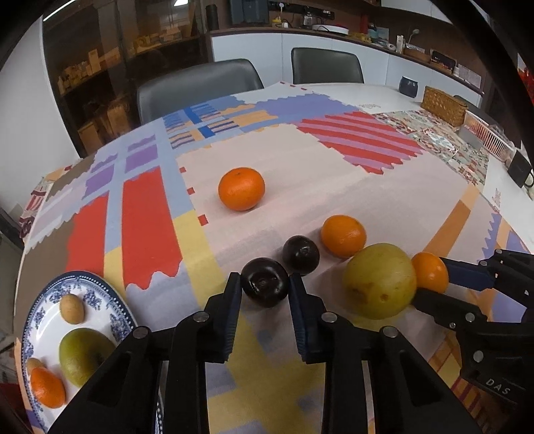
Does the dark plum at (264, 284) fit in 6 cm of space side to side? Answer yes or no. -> yes
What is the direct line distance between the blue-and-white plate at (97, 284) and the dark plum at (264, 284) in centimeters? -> about 14.4 cm
